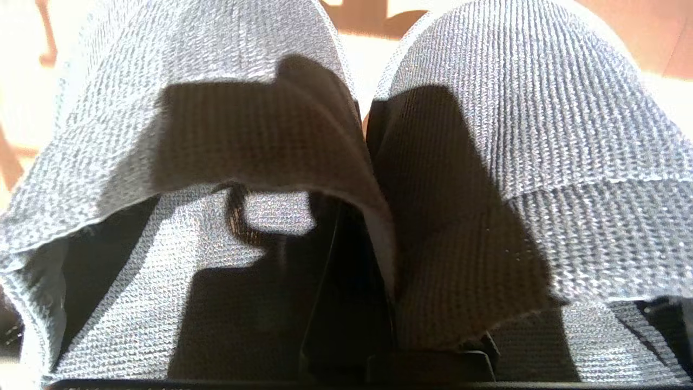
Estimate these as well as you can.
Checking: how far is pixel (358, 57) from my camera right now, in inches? About 15.5 in from the camera.
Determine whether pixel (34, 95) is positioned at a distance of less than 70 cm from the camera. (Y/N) Y
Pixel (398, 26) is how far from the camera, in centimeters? Maybe 38.0 cm.
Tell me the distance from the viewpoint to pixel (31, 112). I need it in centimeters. Estimated at 42.5 cm.
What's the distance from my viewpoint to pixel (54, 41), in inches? About 15.6 in.
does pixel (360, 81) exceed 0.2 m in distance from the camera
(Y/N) Y
